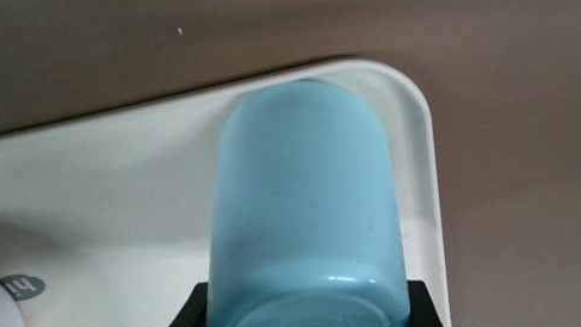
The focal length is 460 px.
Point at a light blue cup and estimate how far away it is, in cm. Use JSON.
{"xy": [309, 300], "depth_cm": 11.9}
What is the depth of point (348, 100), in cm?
18.0
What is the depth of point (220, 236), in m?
0.139
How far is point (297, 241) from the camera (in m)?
0.124
